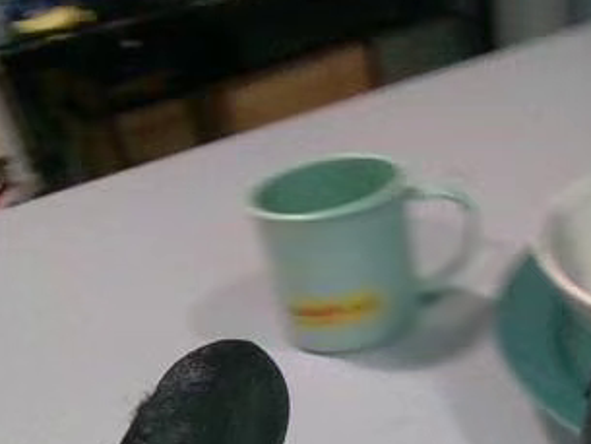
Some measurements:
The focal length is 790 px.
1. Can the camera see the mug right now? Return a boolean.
True
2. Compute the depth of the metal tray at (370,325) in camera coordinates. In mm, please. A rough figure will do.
Not in frame.
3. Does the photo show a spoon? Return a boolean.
False
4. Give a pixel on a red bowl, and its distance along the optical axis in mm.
No red bowl visible.
